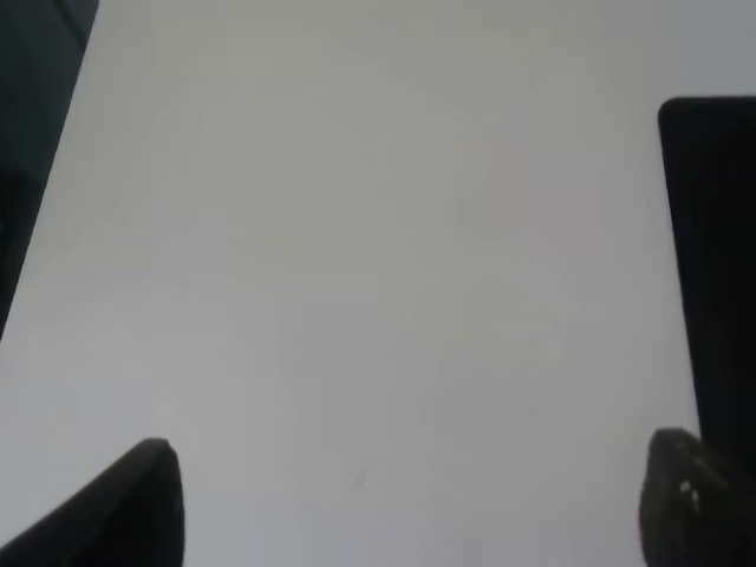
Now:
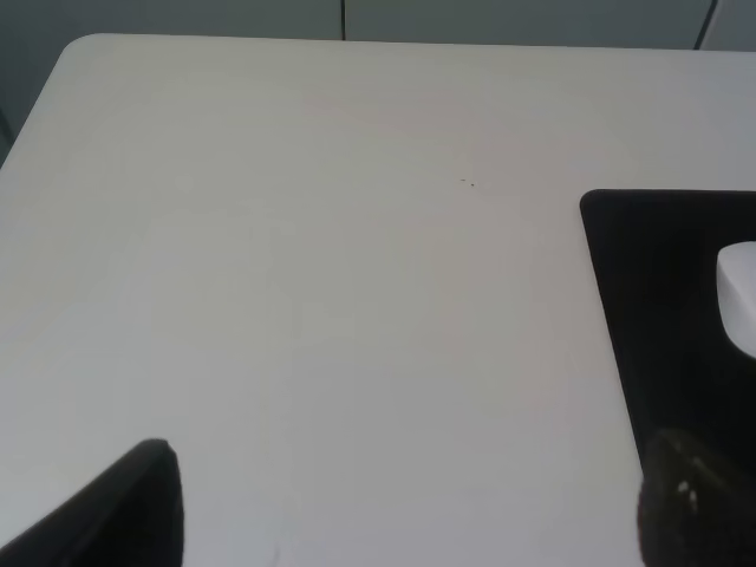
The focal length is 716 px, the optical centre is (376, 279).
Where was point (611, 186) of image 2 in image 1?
[697, 92]
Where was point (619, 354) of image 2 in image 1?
[692, 288]
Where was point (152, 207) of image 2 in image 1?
[227, 134]
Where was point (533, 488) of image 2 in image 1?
[599, 421]
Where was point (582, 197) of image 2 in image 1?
[661, 108]
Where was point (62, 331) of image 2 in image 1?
[157, 268]
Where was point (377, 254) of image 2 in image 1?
[449, 180]
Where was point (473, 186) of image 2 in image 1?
[548, 97]
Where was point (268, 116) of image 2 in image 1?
[334, 22]
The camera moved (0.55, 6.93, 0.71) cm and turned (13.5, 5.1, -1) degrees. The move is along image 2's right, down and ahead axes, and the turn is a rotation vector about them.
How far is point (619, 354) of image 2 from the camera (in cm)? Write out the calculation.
Match in image 1: (692, 288)
Lens distortion: small
Corrected for the turn = (692, 288) rotated by (-13.5, -5.1, 1) degrees = (625, 462)
Shift in y = 462 - 354 = 108 px
Pixels from centre = 462 - 279 = 183 px
Depth = (focal length * move down - pixels from centre * move ahead) / shift = (716 * 6.93 - 183 * 0.71) / 108 = (4961.88 - 129.93) / 108 = 4831.95 / 108 = 44.7 cm
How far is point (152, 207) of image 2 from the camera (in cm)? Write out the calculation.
Match in image 1: (227, 134)
Lens distortion: small
Corrected for the turn = (227, 134) rotated by (-13.5, -5.1, 1) degrees = (164, 300)
Shift in y = 300 - 207 = 93 px
Pixels from centre = 300 - 279 = 21 px
Depth = (focal length * move down - pixels from centre * move ahead) / shift = (716 * 6.93 - 21 * 0.71) / 93 = (4961.88 - 14.91) / 93 = 4946.97 / 93 = 53.2 cm
